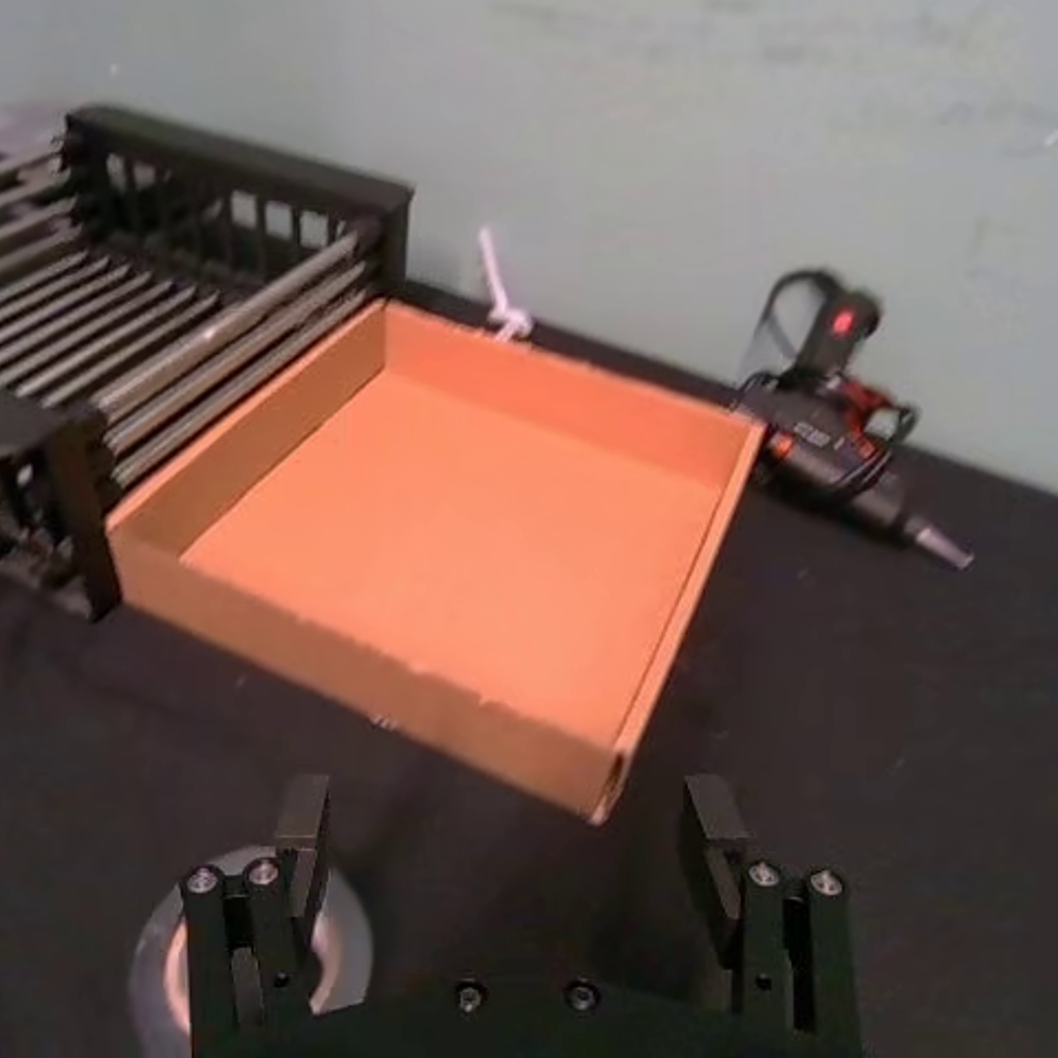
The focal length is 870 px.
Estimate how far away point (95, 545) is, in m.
0.308
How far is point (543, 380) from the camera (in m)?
0.426
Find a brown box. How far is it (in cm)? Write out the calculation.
Pixel: (450, 527)
Opposite edges: (209, 430), (684, 625)
Size in pixels = sqrt((684 - 209)^2 + (625 - 430)^2) = 513 px
Physical size: about 20.2 cm
Distance from the camera = focal length * physical size / size in pixels = 870 * 20.2 / 513 = 34.3 cm
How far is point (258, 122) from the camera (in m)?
0.560
